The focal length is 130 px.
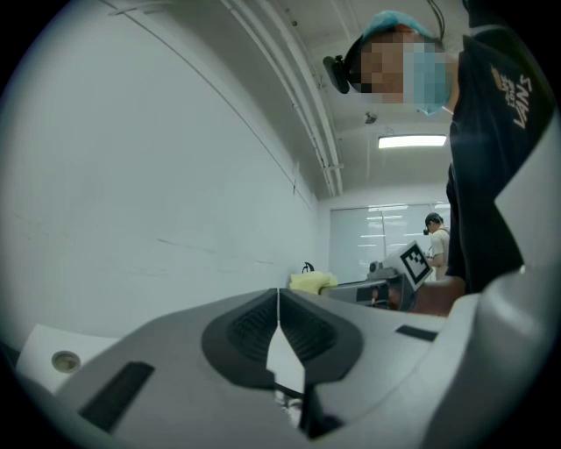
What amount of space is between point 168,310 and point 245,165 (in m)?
1.071

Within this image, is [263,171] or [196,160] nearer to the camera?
[196,160]

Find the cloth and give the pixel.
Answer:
[313, 281]

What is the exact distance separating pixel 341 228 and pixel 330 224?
23.0 centimetres

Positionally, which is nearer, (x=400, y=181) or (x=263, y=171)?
(x=263, y=171)

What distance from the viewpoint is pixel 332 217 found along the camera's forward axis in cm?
269.6

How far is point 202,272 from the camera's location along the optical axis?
643 mm

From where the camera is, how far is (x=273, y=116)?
141.0 centimetres

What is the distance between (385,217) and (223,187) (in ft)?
9.182

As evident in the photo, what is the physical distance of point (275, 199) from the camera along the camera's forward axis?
4.478ft

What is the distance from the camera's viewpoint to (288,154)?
175.3 cm

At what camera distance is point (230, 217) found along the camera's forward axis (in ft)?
2.784

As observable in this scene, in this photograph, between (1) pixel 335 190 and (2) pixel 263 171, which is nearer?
(2) pixel 263 171

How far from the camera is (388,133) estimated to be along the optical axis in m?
1.488

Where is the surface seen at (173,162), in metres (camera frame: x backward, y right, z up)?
(-0.521, -0.530, 0.312)

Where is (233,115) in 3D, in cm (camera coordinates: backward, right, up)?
(-85.6, -37.5, 88.8)

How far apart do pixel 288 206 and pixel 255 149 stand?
2.526ft

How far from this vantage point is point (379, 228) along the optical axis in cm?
219.7
